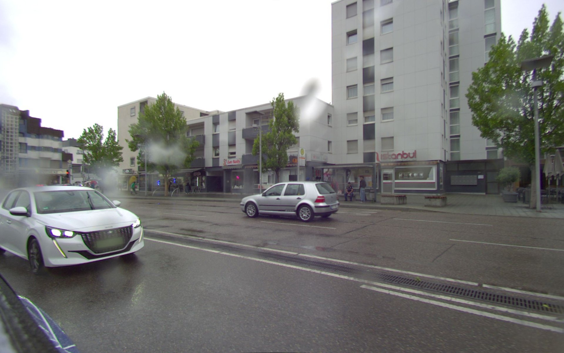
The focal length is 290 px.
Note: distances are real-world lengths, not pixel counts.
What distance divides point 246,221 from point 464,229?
6790 mm

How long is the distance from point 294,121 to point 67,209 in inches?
736

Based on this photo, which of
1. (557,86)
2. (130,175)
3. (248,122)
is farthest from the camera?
(130,175)

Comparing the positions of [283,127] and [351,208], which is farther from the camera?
[283,127]

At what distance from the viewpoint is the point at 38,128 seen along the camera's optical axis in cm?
7135

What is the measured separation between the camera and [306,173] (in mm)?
27158

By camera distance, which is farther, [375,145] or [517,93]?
[375,145]

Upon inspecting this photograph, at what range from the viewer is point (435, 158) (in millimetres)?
25352

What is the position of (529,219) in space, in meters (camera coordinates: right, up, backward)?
(8.51, -1.42, -9.89)

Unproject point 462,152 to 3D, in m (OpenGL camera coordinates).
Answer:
(19.09, 2.31, -30.29)

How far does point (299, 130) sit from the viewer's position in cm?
2759

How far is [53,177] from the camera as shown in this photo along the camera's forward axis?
74635 mm

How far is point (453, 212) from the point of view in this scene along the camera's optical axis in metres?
11.9

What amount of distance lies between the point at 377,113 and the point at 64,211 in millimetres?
27304

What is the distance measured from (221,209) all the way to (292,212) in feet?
19.9

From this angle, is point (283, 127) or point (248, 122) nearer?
point (283, 127)

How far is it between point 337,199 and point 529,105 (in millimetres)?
12269

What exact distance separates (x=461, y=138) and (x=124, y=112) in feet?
165

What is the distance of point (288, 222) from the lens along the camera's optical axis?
10122mm

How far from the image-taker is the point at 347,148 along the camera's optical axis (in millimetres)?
30322

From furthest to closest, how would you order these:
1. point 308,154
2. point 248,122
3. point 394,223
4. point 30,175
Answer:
point 30,175
point 248,122
point 308,154
point 394,223

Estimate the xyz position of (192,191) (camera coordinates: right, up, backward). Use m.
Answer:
(-10.54, -1.89, -36.34)

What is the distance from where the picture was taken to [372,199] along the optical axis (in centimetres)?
1993
